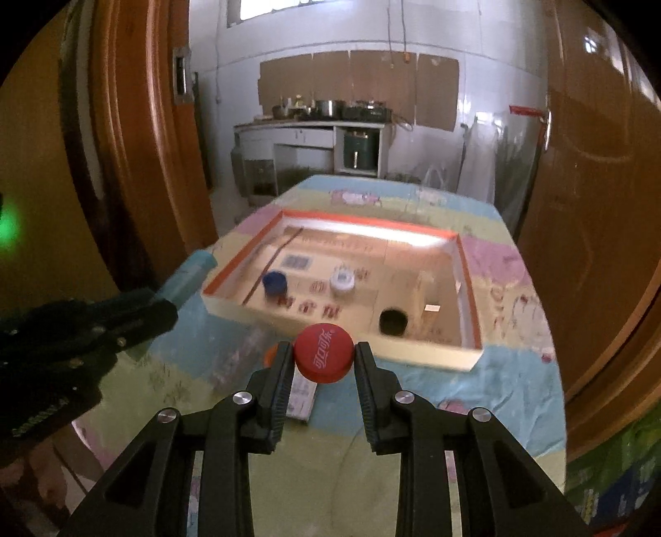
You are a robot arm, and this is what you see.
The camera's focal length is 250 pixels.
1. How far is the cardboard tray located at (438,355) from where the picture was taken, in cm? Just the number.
20.9
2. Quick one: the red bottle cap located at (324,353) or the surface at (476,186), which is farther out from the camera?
surface at (476,186)
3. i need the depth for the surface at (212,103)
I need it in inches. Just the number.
83.1
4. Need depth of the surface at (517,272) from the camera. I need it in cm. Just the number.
33.6
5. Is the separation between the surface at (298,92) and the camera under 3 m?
yep
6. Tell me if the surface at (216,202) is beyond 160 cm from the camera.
yep
